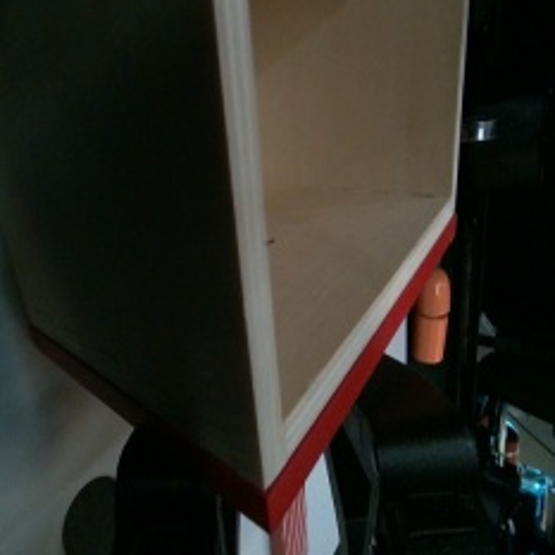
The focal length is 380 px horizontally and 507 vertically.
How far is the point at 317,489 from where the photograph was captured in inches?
10.82

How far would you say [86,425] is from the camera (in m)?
0.137

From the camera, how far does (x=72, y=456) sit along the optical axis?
0.440ft

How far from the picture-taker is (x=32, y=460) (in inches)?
4.85

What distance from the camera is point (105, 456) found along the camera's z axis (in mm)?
144

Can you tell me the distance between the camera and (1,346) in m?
0.113

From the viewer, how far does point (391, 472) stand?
0.071 m

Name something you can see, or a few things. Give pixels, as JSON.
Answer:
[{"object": "wooden box", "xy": [129, 189]}]

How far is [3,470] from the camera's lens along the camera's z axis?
11.7 cm
